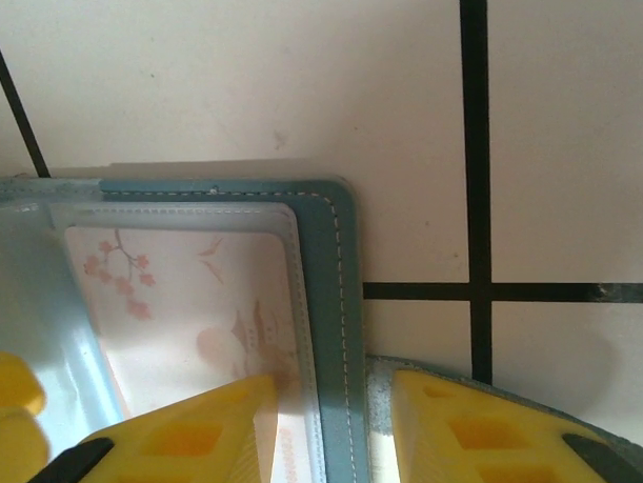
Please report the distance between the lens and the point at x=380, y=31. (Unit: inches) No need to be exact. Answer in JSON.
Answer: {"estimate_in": 3}
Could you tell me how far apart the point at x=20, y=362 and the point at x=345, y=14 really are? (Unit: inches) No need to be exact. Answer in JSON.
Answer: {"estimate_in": 4}
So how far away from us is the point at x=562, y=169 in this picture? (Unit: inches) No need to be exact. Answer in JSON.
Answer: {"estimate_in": 3}
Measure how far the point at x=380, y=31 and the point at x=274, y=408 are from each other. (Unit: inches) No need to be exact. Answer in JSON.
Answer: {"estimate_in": 3}
